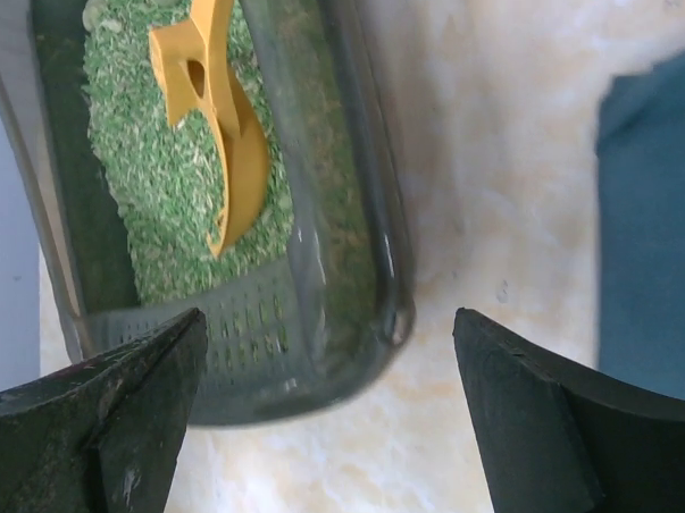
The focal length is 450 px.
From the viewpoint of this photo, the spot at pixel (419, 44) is 23.0 cm away.
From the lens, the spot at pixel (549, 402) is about 8.5 cm away.
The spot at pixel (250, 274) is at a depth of 21.4 cm.
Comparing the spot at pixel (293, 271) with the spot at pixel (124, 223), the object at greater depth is the spot at pixel (124, 223).
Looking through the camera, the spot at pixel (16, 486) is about 6.1 cm away.
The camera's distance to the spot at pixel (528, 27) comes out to 20.0 cm.
